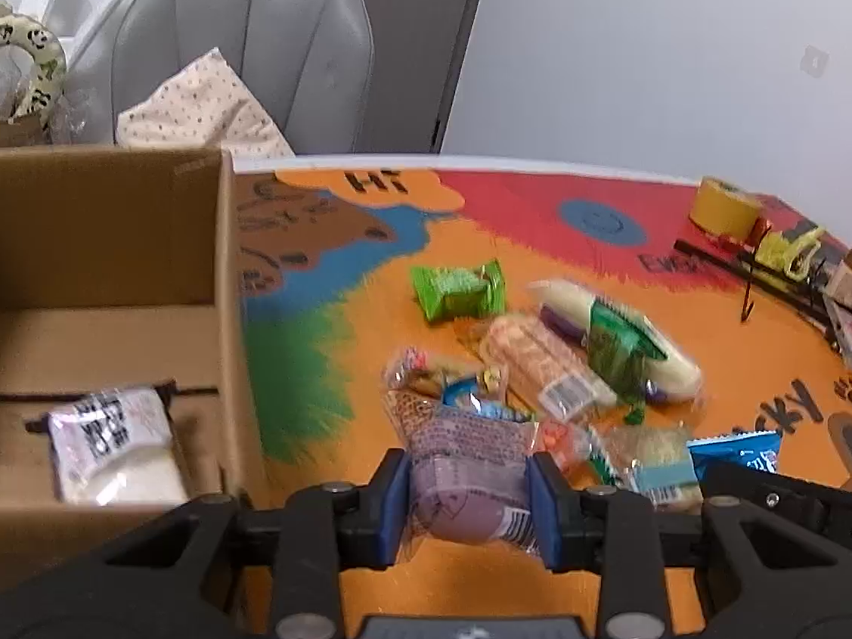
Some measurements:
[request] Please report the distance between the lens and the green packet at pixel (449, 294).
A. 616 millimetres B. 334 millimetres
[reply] B
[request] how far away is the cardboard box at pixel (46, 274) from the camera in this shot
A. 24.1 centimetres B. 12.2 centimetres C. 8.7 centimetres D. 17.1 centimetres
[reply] A
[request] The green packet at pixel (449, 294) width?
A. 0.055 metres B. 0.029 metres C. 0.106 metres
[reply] B
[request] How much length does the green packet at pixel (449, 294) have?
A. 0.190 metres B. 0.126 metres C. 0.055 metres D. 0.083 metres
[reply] C
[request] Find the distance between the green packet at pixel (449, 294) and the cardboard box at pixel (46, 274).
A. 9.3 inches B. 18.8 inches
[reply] A
